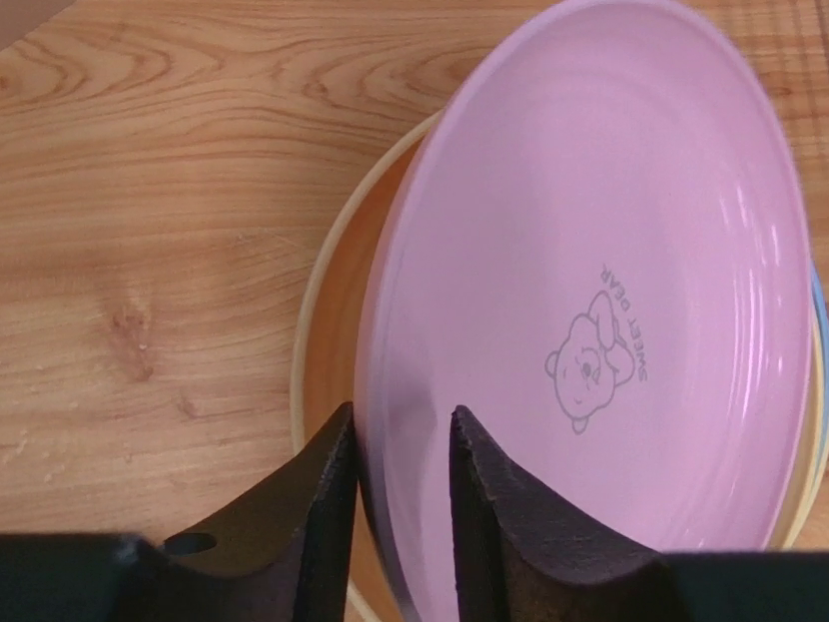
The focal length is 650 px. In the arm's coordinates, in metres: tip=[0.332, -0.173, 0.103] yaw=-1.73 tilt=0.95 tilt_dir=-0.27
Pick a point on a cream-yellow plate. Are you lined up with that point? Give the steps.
Cream-yellow plate: at (322, 348)
Spot straight below the gripper: (404, 421)
Error right in the picture ≈ -0.017 m
Error up in the picture ≈ 0.020 m
Picture right, in the arm's axes = (cos(yaw), sin(yaw)) = (cos(-1.73), sin(-1.73)) = (-0.159, -0.987)
Picture up, in the arm's axes = (-sin(yaw), cos(yaw)) = (0.987, -0.159)
Move = error right × picture right + error up × picture up = -0.017 × (-0.159, -0.987) + 0.020 × (0.987, -0.159) = (0.022, 0.014) m
Target = tip + move = (0.332, -0.173) + (0.022, 0.014) = (0.354, -0.159) m
Length of the move = √(0.022² + 0.014²) = 0.026 m
Lined up (within 0.02 m)? 0.026 ≥ 0.02, so no
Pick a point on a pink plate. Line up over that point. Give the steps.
Pink plate: at (601, 272)
Spot straight below the gripper: (404, 421)
Error right in the picture ≈ 0.058 m
Error up in the picture ≈ 0.040 m
Picture right, in the arm's axes = (cos(yaw), sin(yaw)) = (cos(-1.73), sin(-1.73)) = (-0.159, -0.987)
Picture up, in the arm's axes = (-sin(yaw), cos(yaw)) = (0.987, -0.159)
Move = error right × picture right + error up × picture up = 0.058 × (-0.159, -0.987) + 0.040 × (0.987, -0.159) = (0.030, -0.064) m
Target = tip + move = (0.332, -0.173) + (0.030, -0.064) = (0.362, -0.237) m
Length of the move = √(0.030² + (-0.064)²) = 0.071 m
Lined up to begin with (within 0.02 m)? 0.071 ≥ 0.02, so no
